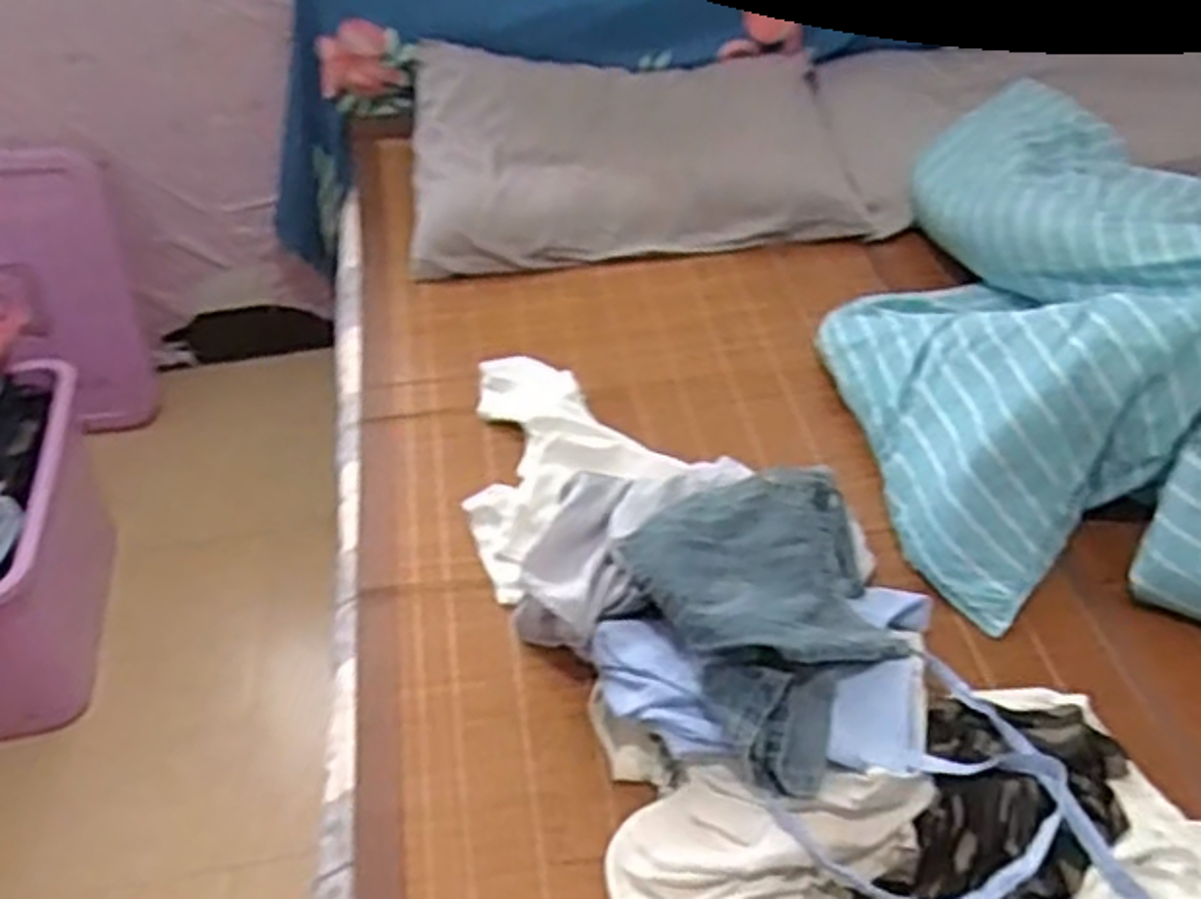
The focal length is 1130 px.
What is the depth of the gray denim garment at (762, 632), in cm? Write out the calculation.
Endpoints: (653, 513), (820, 786)
True size ≈ 29.8 cm
Size in pixels = √((820 − 653)² + (786 − 513)²) = 320 px
Depth = focal length × true size ÷ size in pixels = 1130 × 29.8 ÷ 320 = 105.2 cm
